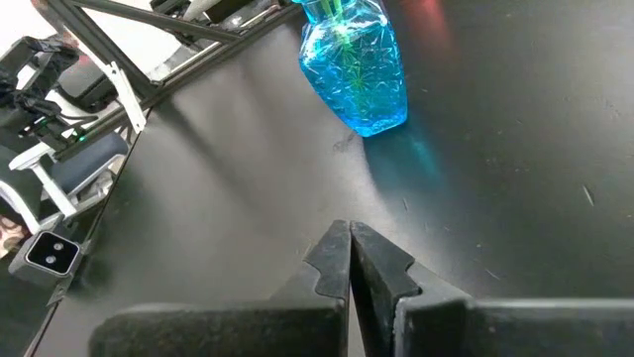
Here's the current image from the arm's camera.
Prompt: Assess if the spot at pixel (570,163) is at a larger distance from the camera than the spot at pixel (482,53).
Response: no

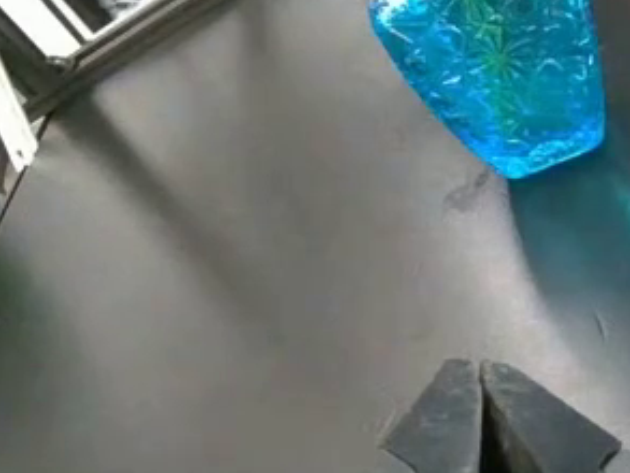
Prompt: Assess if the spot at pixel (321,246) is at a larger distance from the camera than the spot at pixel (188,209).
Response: no

